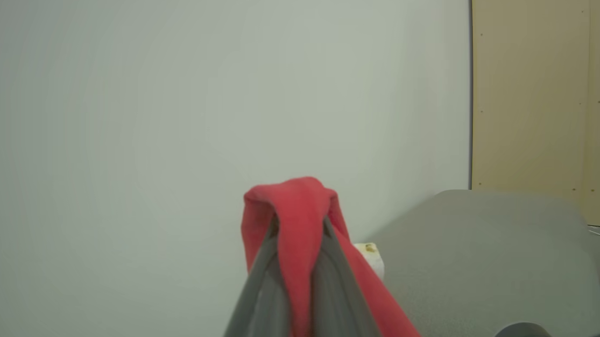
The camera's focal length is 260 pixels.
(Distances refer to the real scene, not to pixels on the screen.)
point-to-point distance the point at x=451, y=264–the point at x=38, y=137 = 83 centimeters
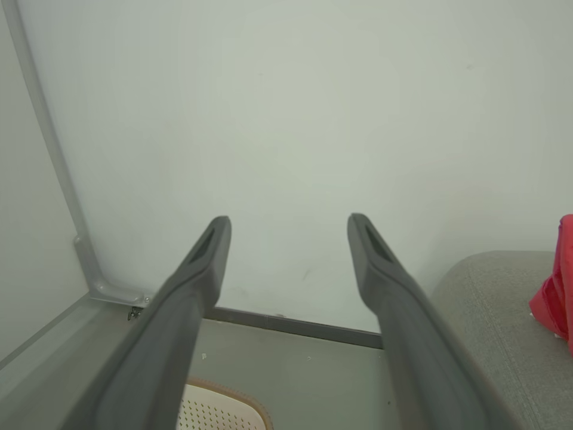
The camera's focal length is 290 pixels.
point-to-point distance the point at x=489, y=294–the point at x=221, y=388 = 43 centimeters
